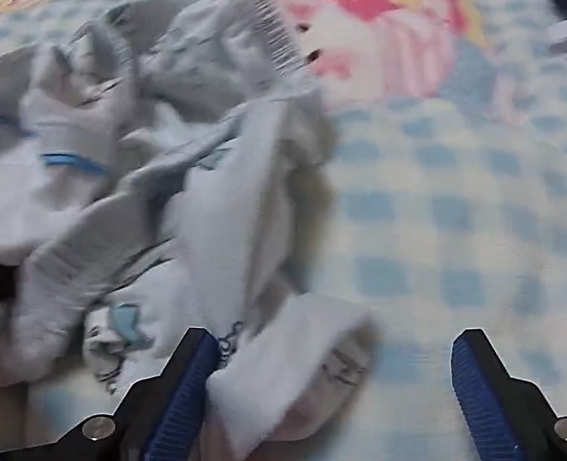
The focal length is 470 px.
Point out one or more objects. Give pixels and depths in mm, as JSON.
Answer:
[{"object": "blanket", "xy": [562, 210], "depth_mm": 173}]

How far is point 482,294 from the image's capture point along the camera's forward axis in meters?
0.148

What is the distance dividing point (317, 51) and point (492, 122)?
0.112 metres

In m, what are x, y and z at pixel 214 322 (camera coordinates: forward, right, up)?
(0.124, -0.019, -0.025)

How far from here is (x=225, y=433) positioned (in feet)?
0.351

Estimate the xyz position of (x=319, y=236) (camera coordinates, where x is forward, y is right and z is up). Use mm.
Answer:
(160, 12, -2)

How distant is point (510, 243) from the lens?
0.158 m

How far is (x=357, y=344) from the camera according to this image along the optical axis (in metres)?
0.132

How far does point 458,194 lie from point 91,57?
0.155 meters

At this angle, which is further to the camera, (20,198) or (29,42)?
(29,42)

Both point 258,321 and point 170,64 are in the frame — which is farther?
point 170,64

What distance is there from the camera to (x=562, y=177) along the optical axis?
18.0 centimetres

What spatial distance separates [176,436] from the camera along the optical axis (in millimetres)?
86

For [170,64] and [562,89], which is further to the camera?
[562,89]

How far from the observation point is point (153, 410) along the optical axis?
8.4 cm

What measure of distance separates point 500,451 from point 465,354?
0.030 m

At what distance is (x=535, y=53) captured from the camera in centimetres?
25.6

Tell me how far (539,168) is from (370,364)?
0.380ft
